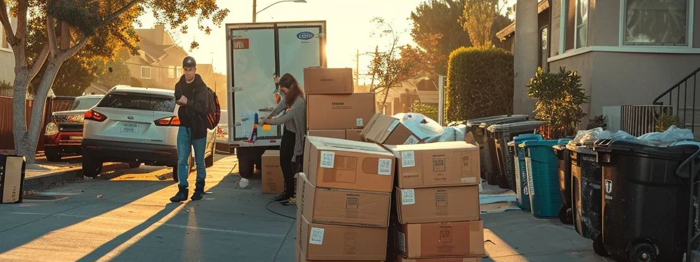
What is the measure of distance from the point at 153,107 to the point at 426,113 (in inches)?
673

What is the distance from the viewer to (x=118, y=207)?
1080cm

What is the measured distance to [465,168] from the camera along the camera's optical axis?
6061mm

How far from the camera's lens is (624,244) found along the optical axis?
726 centimetres

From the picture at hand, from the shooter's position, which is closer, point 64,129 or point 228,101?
point 228,101

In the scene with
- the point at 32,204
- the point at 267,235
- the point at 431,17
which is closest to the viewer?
the point at 267,235

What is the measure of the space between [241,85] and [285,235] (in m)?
5.97

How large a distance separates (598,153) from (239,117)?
8.27 meters

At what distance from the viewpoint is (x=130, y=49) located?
20641 millimetres

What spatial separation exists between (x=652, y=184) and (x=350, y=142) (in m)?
2.52

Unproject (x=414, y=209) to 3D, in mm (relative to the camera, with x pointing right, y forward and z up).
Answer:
(427, 5938, -526)

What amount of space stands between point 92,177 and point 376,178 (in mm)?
10488

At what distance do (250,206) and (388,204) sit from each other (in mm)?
5930

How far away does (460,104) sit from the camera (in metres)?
20.4

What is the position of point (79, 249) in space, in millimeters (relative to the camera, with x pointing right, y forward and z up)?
(-2384, 7643, -1049)

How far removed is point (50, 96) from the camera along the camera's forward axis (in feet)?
69.7

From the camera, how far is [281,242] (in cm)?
881

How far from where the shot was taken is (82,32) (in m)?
15.7

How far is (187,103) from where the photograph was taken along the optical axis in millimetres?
11266

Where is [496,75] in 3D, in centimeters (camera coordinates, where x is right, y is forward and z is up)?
(332, 2025, 127)

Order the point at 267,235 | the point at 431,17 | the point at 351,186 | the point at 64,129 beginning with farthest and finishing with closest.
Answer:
the point at 431,17, the point at 64,129, the point at 267,235, the point at 351,186

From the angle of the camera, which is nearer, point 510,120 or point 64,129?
point 510,120
